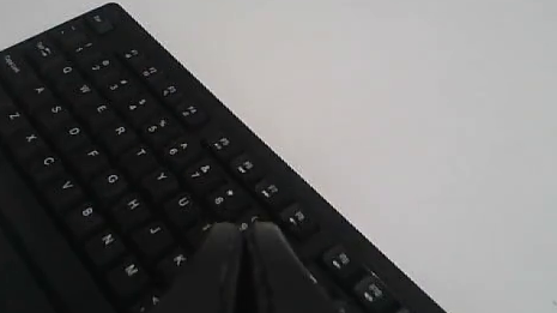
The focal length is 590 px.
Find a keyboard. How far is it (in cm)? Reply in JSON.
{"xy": [80, 164], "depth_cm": 29.0}
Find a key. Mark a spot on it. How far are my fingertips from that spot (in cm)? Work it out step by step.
Where the fingertips would meet: at (242, 297), depth: about 12.0 cm
Key: at (152, 240), depth: about 26.4 cm
Forward = object depth - fingertip depth = 26.4 - 12.0 = 14.4 cm
Right of the fingertips: about -3.8 cm
Down from the fingertips: about 1.5 cm
Distance = sqrt(forward^2 + right^2 + down^2) = sqrt(14.4^2 + (-3.8)^2 + 1.5^2) = 15.0 cm
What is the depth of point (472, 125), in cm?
34.2
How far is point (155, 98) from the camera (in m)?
0.322
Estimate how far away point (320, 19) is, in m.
0.399
